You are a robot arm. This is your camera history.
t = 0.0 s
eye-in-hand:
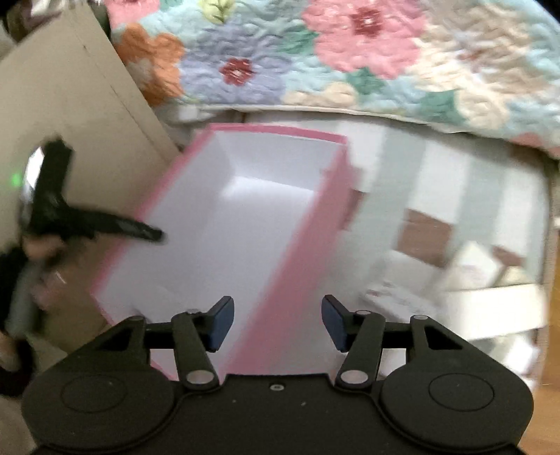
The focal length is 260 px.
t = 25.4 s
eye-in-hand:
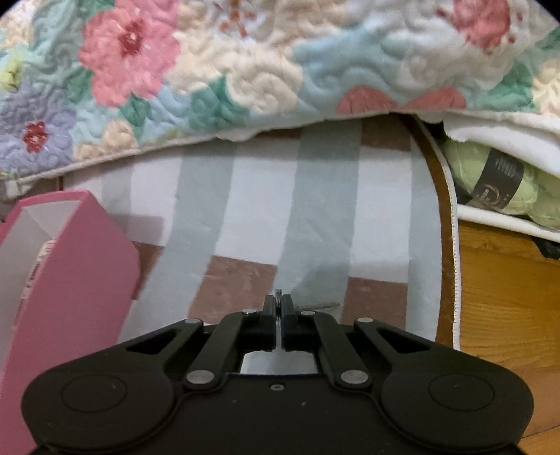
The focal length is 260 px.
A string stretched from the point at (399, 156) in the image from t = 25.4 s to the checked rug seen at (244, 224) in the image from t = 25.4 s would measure 17.3 centimeters.
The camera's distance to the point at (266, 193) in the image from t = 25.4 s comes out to 26.1 centimeters.
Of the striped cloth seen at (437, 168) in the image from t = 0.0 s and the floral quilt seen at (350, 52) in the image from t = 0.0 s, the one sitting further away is the striped cloth.
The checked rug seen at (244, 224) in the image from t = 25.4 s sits 26.0 centimeters from the camera.
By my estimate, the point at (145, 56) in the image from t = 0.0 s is 29.3 centimeters from the camera.
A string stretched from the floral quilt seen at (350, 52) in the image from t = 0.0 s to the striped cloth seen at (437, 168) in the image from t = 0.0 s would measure 19.9 centimeters.
